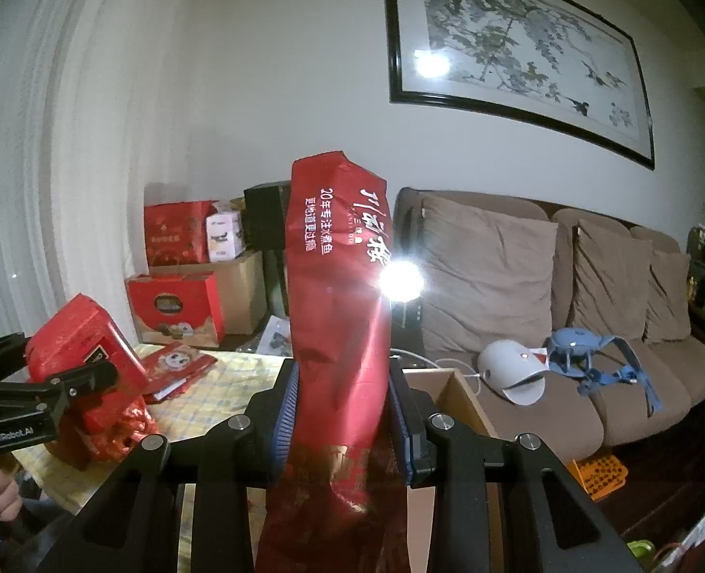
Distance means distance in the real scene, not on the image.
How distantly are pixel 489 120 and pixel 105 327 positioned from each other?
1386mm

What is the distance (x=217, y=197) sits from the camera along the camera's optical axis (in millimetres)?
1221

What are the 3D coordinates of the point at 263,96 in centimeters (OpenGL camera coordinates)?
(-37.7, 83.0, -106.0)

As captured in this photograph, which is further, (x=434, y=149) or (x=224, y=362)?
(x=434, y=149)

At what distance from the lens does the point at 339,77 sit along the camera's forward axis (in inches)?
40.38

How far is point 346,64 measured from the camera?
1.002m

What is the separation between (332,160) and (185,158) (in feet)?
4.362

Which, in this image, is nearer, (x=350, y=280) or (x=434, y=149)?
(x=350, y=280)

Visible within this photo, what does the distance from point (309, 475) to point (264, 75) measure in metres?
1.417

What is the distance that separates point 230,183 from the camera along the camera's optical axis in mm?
1198

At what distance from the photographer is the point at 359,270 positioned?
124mm

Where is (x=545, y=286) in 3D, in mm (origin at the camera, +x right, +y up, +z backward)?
(703, 4, -914)

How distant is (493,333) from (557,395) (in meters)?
0.297

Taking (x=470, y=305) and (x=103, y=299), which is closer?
(x=103, y=299)

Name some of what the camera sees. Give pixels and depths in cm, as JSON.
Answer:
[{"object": "brown sofa", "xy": [541, 423], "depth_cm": 57.5}, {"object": "plain white wall", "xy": [261, 91], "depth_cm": 105.1}]

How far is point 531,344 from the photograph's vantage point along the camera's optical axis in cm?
86.4

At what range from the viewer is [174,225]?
825 millimetres

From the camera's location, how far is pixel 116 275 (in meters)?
0.677
